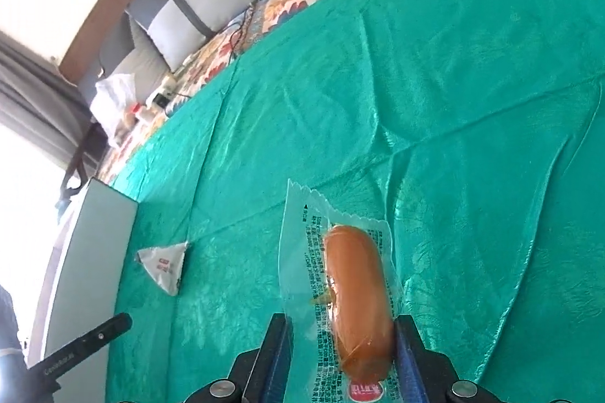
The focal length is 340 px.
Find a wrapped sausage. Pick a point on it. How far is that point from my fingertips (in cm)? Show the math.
Where the fingertips would meet: pixel (341, 330), depth ≈ 12.9 cm
Wrapped sausage: pixel (357, 299), depth ≈ 10.9 cm
Forward = object depth − fingertip depth = 10.9 − 12.9 = -2.0 cm
Right of the fingertips ≈ 0.5 cm
Down from the fingertips ≈ -1.6 cm
Straight-line distance = √(forward² + right² + down²) = √((-2.0)² + 0.5² + (-1.6)²) = 2.6 cm
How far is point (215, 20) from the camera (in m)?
1.034
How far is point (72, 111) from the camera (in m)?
1.442
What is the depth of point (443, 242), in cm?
17.7
